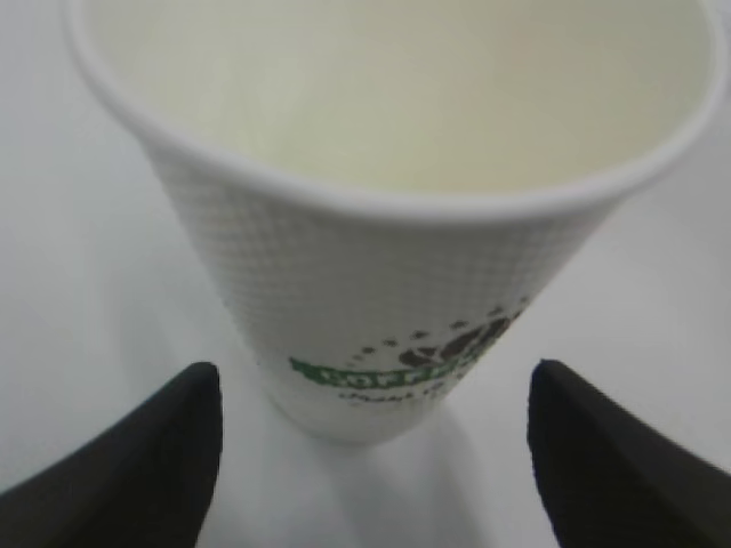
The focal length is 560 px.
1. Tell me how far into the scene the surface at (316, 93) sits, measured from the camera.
Roughly 13.6 cm from the viewpoint.
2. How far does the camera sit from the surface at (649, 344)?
Depth: 17.4 cm.
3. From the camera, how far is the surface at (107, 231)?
The depth is 18.9 cm.
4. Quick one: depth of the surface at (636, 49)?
About 8.9 cm.
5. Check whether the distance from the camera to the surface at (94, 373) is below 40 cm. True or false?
true
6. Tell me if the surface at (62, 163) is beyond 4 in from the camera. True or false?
true
